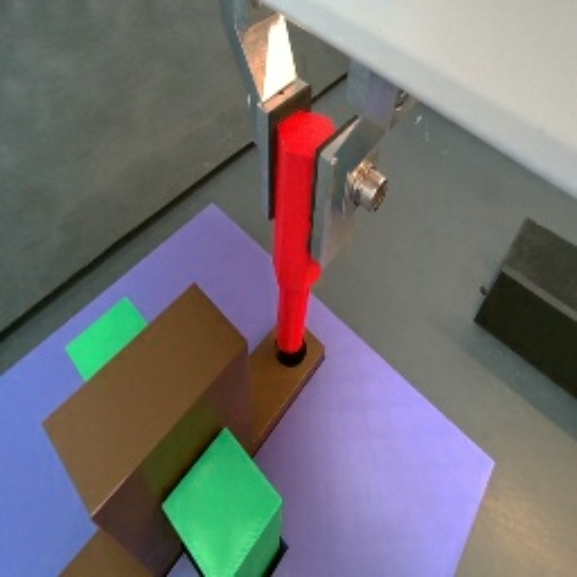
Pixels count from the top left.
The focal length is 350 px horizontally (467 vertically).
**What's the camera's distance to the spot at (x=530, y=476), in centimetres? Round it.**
24 cm.

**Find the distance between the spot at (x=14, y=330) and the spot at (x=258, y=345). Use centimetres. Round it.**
21 cm.

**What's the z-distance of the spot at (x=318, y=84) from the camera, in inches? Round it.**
18 in.

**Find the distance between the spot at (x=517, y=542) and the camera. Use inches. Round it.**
9 in.

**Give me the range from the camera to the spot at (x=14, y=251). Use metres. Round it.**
0.28 m.

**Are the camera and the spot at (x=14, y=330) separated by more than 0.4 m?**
No.

